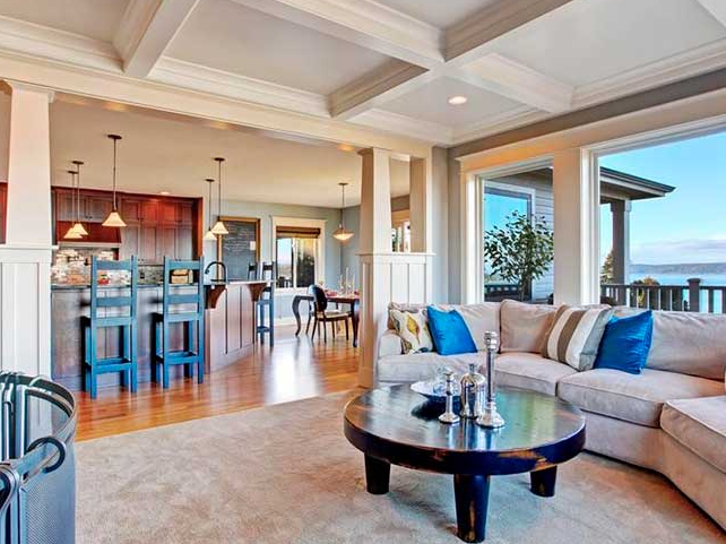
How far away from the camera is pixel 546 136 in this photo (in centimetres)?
455

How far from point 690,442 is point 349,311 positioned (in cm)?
626

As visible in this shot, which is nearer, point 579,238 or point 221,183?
point 579,238

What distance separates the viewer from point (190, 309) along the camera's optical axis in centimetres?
528

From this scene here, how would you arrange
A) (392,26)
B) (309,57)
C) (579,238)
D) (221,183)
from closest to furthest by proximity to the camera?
(392,26) → (309,57) → (579,238) → (221,183)

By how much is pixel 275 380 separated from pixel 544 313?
275 cm

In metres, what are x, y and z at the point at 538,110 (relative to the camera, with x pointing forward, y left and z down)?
(4.42, -1.59, -1.46)

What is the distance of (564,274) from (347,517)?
3.07 metres

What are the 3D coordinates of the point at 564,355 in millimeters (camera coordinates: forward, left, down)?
(3531, -1453, 602)

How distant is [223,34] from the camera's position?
3168mm

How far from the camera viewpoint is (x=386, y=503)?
7.84 feet

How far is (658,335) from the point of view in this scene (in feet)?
10.9

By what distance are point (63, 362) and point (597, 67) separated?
5.27 metres

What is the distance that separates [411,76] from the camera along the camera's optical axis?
3.54m

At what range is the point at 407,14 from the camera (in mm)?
2947

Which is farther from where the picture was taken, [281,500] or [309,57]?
[309,57]

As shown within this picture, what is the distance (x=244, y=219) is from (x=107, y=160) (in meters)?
3.62

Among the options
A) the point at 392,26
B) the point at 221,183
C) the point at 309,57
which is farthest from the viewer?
the point at 221,183

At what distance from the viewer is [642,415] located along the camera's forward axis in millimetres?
2705

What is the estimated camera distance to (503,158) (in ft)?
16.3

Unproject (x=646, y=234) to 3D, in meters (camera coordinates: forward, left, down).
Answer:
(4.03, -2.33, -0.31)

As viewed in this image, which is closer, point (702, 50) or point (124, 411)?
point (702, 50)

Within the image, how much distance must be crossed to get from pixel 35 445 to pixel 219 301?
5243 millimetres
